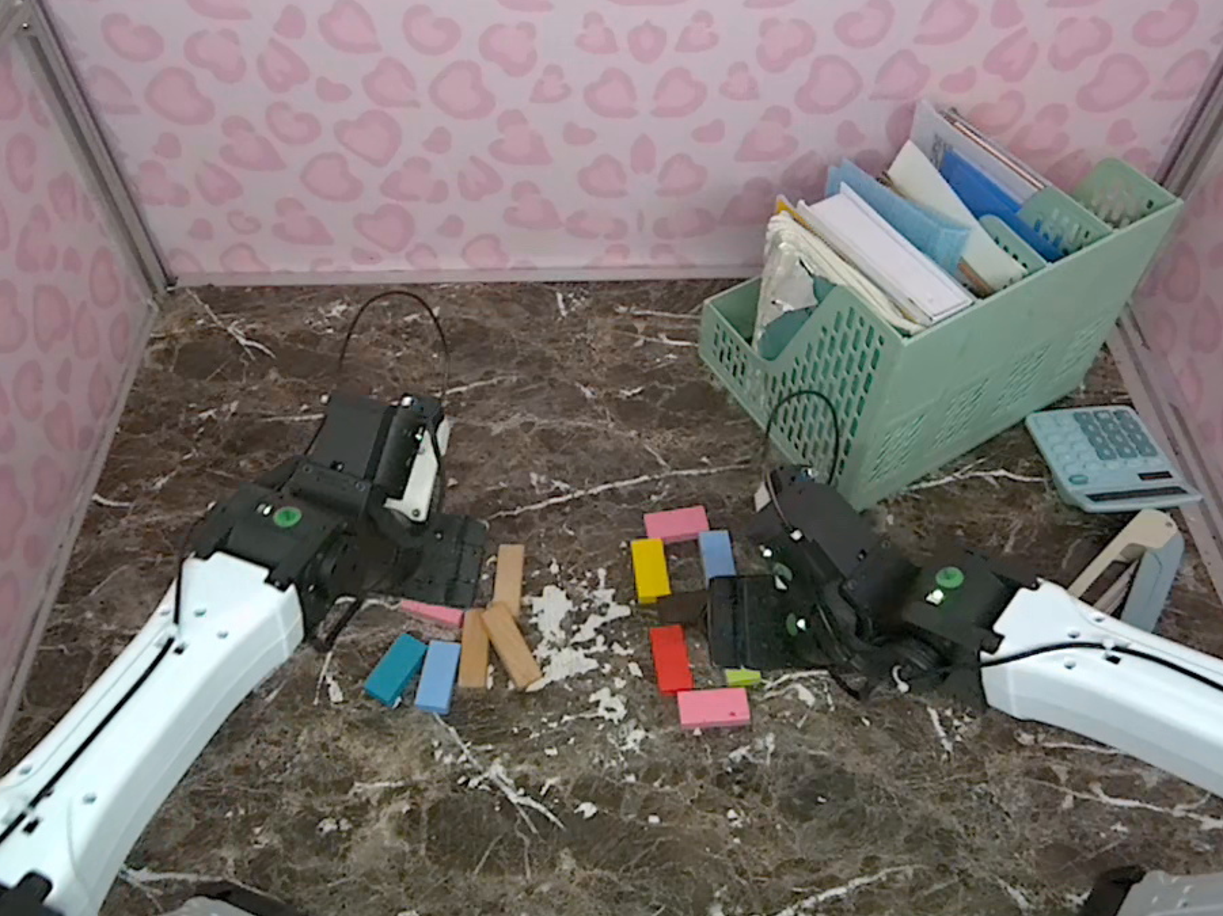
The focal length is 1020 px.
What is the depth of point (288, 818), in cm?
84.4
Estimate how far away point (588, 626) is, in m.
0.949
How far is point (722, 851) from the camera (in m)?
0.824
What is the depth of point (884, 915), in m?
0.792
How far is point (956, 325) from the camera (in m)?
0.824
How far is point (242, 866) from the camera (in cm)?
81.8
